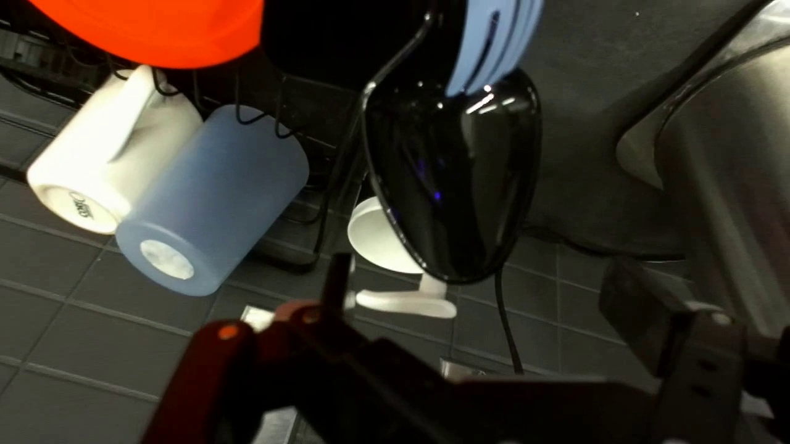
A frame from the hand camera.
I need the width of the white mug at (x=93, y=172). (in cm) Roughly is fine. ~7 cm
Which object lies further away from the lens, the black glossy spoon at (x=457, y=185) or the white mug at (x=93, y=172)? the white mug
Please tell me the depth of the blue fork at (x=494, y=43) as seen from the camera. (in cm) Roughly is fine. ~12 cm
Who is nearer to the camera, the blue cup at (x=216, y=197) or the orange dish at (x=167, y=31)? the orange dish
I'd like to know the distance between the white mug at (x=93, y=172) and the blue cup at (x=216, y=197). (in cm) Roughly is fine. ~7 cm
